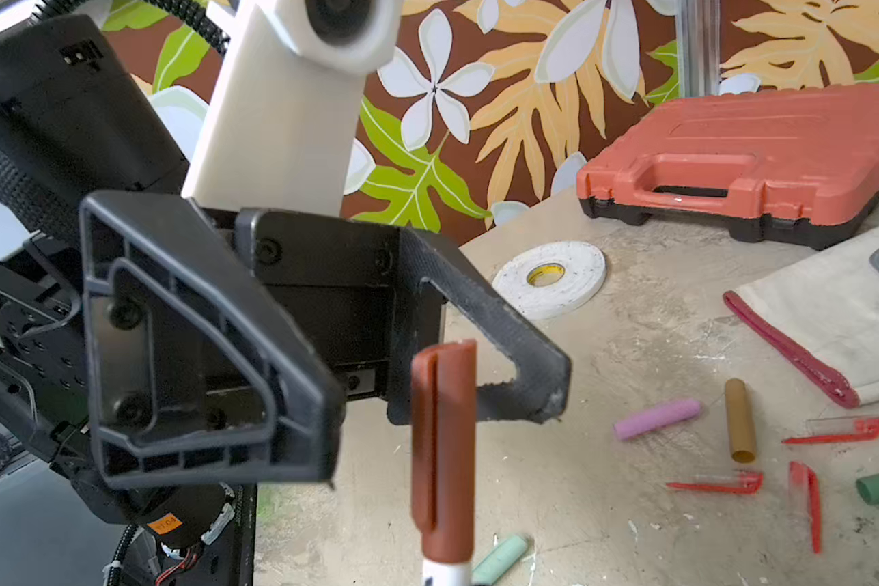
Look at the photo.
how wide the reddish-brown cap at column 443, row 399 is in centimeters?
About 1.2 cm, judging by the image.
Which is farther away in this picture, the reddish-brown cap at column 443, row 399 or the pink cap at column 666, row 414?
The pink cap is the more distant one.
